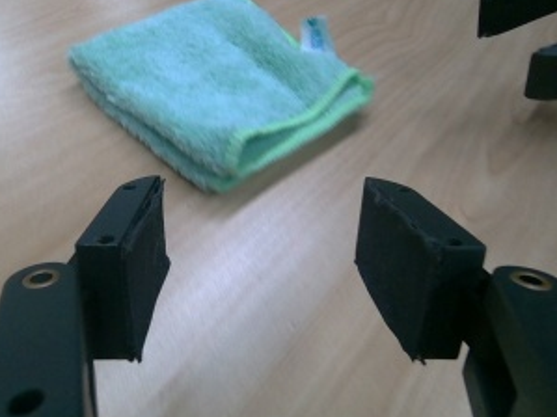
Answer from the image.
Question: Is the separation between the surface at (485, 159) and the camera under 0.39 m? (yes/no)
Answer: yes

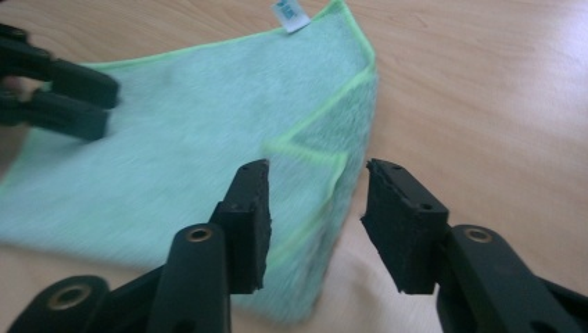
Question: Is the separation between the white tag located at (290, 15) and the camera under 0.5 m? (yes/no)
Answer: yes

